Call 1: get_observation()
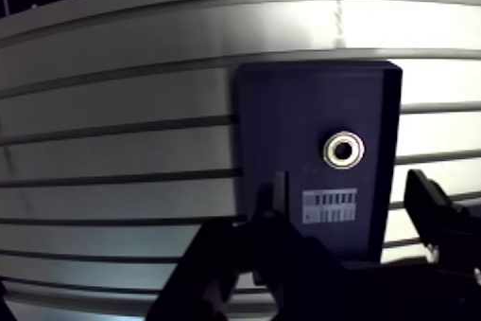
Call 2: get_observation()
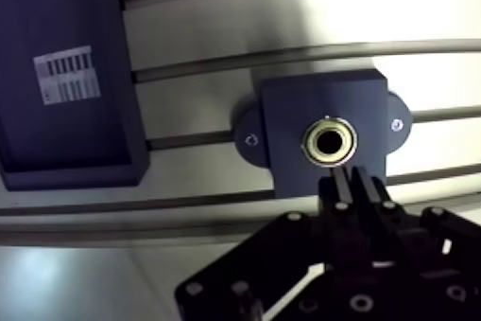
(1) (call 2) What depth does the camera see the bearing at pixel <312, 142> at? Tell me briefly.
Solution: The depth of the bearing at pixel <312, 142> is 22.0 cm.
